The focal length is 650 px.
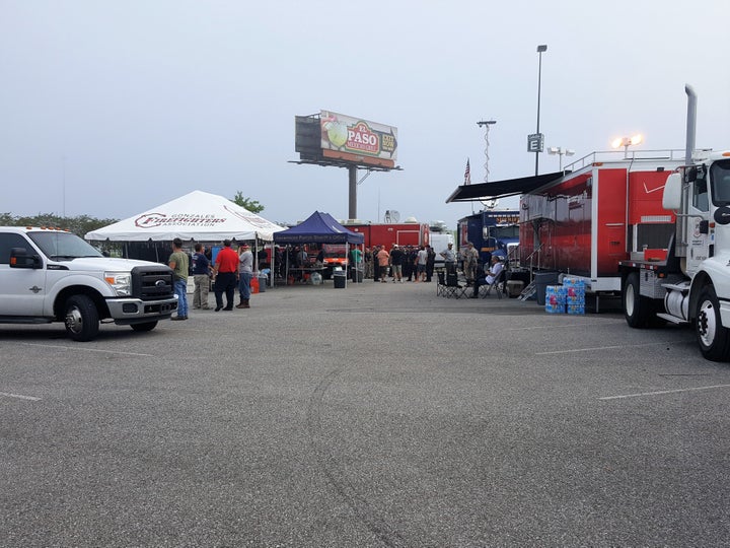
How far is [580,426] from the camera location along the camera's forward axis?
17.9 ft

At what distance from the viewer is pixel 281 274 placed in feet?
97.1

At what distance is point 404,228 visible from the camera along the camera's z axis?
36031 millimetres

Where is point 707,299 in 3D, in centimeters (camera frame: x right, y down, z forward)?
(459, 35, 866)

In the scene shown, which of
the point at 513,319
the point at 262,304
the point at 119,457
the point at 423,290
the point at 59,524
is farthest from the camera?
the point at 423,290

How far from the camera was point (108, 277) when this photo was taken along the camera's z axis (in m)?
10.6

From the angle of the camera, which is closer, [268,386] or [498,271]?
[268,386]

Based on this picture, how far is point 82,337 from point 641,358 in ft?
27.8

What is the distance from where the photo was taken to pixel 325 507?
3.78 metres

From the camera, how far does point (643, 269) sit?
1148 centimetres

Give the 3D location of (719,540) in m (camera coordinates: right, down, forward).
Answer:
(1.84, 1.39, 3.36)

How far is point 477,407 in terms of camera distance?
20.0ft

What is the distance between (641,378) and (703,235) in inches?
122

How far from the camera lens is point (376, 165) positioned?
7281cm

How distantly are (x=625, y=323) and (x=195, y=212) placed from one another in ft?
54.5

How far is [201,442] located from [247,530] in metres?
1.67

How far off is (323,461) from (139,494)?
4.11 ft

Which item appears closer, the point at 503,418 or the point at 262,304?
the point at 503,418

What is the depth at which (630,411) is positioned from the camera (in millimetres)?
5945

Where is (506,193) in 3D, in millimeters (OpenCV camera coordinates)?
(4328, -2467, 19750)

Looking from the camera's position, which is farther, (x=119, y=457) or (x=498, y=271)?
(x=498, y=271)

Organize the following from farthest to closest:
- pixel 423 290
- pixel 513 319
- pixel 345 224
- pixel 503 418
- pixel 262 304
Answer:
pixel 345 224, pixel 423 290, pixel 262 304, pixel 513 319, pixel 503 418

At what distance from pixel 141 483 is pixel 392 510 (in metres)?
1.68
